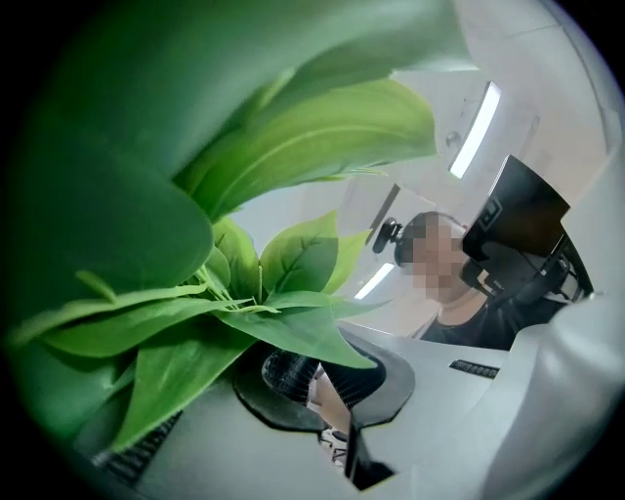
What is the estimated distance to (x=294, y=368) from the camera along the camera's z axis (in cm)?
7.4

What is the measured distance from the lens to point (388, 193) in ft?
5.795

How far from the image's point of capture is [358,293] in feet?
8.968

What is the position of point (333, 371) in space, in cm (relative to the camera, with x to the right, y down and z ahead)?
(1.0, 7.6, 7.6)

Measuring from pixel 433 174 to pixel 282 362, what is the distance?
2.424 m

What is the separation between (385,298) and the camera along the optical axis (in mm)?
2610

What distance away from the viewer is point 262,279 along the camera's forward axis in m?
0.111

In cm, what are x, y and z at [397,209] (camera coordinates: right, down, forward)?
(91.6, -45.3, 153.5)

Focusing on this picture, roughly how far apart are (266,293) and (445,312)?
14.34 inches

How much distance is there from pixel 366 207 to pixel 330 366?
2.066m

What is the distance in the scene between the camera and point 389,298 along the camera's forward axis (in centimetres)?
257.8

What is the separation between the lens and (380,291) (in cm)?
258.6

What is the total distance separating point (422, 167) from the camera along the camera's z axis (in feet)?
5.063

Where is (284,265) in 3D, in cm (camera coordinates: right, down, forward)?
(-2.5, 1.2, 11.1)

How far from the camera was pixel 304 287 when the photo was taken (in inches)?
4.38
